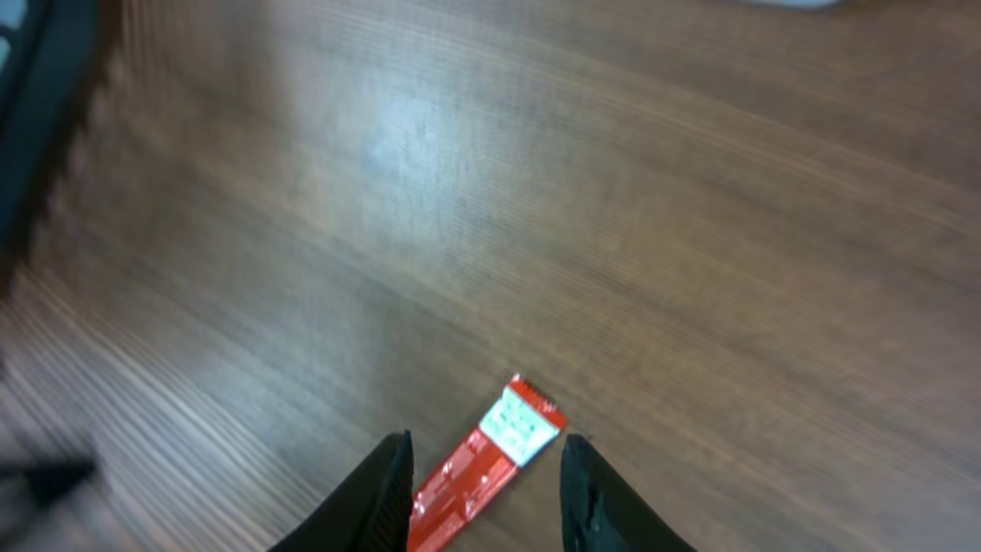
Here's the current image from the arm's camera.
### Can you tell me the distance from the gripper's fingers to the red packet at pixel 523,422? I need it in inches. Digits only.
6.1

